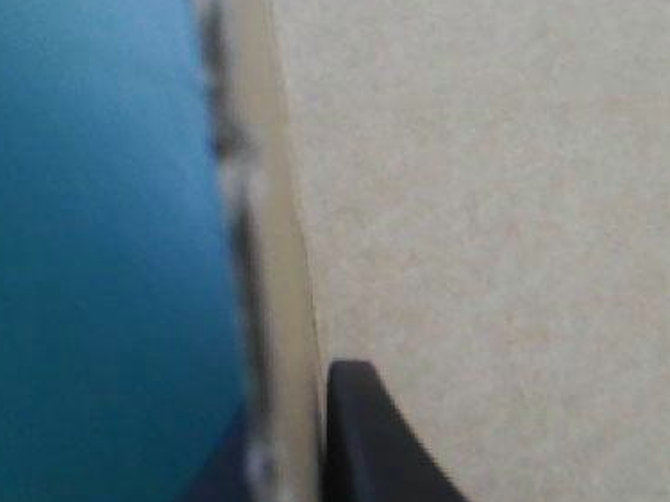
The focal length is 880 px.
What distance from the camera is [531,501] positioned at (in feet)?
0.766

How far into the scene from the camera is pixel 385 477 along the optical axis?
88 millimetres

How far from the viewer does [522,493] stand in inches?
9.19

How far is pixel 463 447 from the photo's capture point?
0.769 ft
